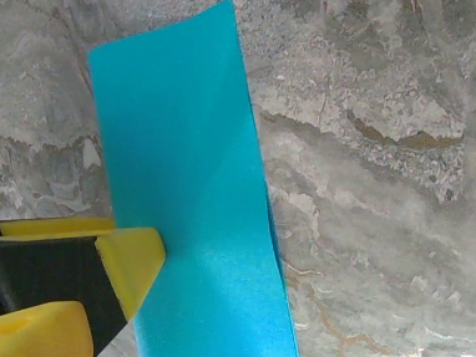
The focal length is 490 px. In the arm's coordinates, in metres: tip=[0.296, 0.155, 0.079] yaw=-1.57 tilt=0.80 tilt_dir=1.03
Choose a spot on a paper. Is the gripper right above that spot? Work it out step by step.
Paper: pixel (202, 263)
Spot straight below the gripper: (460, 247)
Error right in the image ≈ -0.119 m
Error up in the image ≈ -0.027 m
Image right, in the arm's axes = (cos(yaw), sin(yaw)) = (cos(-1.57), sin(-1.57)) = (0.001, -1.000)
Image up, in the arm's axes = (-sin(yaw), cos(yaw)) = (1.000, 0.001)
Move = error right · image right + error up · image up = -0.119 · (0.001, -1.000) + (-0.027) · (1.000, 0.001) = (-0.027, 0.119) m
Goal = tip + move = (0.296, 0.155) + (-0.027, 0.119) = (0.269, 0.274) m
Length of the move = √((-0.027)² + 0.119²) = 0.122 m
Lined up (within 0.02 m)? 0.122 ≥ 0.02, so no
